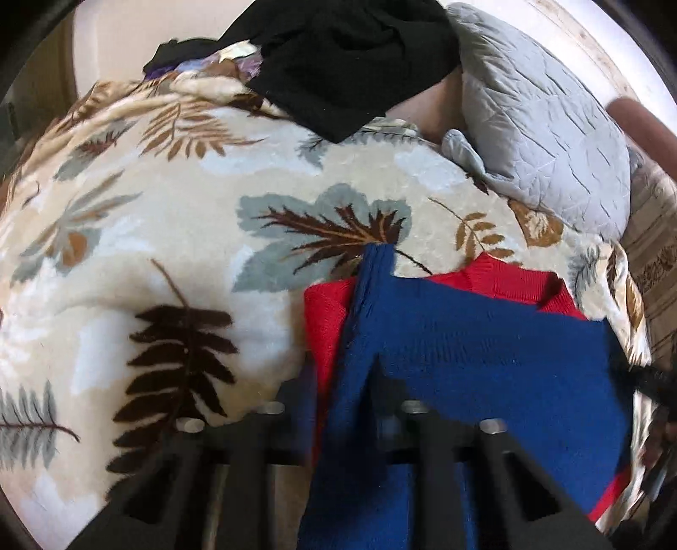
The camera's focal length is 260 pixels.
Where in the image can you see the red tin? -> The camera can't see the red tin from here.
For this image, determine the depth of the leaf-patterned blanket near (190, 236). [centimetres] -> It's about 15.7 cm away.
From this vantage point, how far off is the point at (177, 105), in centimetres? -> It's roughly 23.0 cm from the lens.
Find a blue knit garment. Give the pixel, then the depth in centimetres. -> (486, 360), 16.4 cm
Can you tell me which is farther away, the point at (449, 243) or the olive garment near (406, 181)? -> I can't see the olive garment here.
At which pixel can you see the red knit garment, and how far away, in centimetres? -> (326, 321), 12.9 cm
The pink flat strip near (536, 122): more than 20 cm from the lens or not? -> I can't answer that: there isn't a pink flat strip in the photo.
